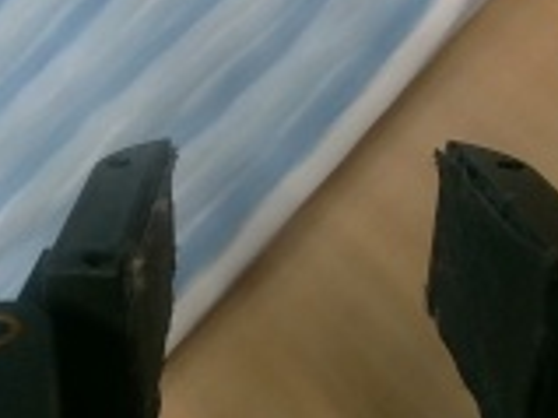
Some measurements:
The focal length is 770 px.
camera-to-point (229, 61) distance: 16.8 centimeters
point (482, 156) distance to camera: 9.8 centimeters
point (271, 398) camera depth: 14.8 centimeters
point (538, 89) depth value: 16.6 centimeters
